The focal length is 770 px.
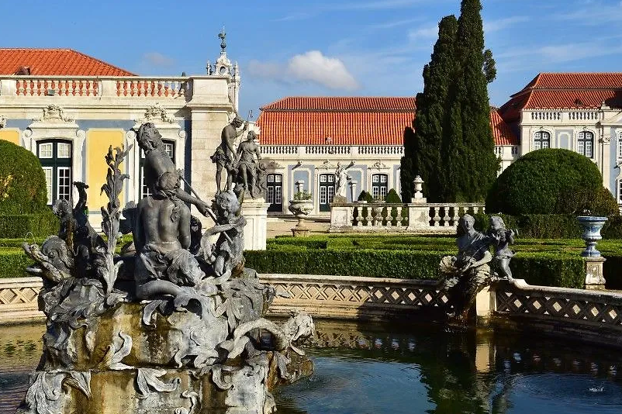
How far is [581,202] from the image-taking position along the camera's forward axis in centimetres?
2086

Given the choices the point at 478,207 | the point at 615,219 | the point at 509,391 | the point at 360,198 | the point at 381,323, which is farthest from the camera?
the point at 360,198

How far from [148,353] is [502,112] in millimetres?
51521

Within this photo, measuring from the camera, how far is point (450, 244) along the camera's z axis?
16.3 metres

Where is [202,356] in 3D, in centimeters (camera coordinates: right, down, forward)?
(-91, 125, 641)

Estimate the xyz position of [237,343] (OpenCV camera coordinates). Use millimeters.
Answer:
(-629, 1175, 6581)

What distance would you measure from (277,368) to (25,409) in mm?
2254

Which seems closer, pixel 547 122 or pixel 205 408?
pixel 205 408

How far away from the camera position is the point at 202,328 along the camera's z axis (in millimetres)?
6505

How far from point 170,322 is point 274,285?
17.9ft

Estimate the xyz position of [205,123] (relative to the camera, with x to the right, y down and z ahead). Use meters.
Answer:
(-3.14, -2.47, 22.74)

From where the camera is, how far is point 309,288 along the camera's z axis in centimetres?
1180

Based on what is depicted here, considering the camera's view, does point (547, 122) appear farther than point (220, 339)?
Yes

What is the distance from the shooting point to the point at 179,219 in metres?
7.10

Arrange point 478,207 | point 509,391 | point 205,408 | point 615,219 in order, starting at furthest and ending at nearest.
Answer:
point 478,207 → point 615,219 → point 509,391 → point 205,408

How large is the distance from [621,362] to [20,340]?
7362mm

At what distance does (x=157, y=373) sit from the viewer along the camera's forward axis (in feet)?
20.6

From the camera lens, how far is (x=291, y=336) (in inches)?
279

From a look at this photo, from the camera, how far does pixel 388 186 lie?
4659cm

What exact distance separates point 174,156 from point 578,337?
15.5 metres

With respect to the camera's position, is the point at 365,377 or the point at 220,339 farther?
the point at 365,377

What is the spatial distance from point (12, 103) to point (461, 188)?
48.0 ft

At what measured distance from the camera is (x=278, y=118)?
4992cm
